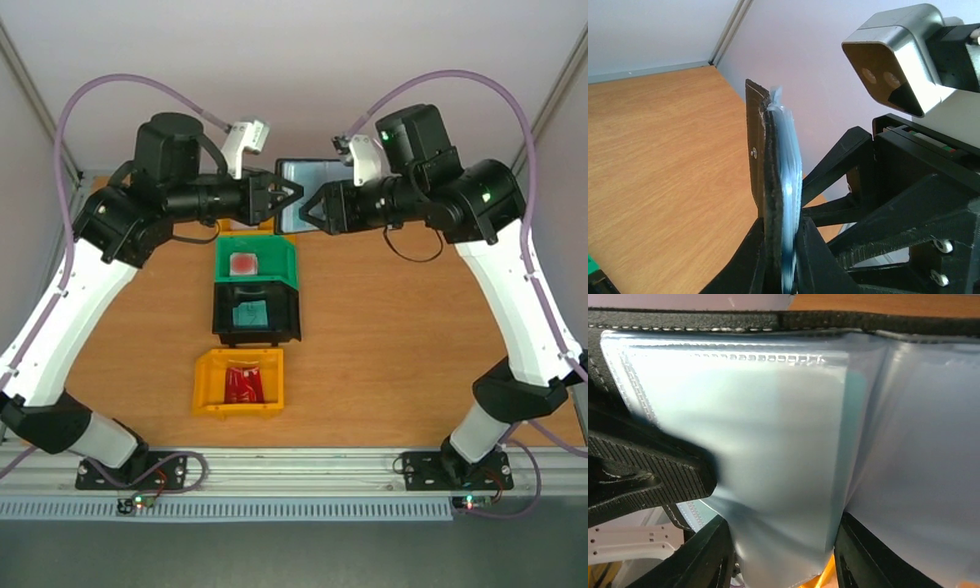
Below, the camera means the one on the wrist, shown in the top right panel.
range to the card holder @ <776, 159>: 81 millimeters
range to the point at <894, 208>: 98 millimeters
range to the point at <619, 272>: 401 millimeters
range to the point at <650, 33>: 591 millimeters
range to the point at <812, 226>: 80 millimeters
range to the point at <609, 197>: 451 millimeters
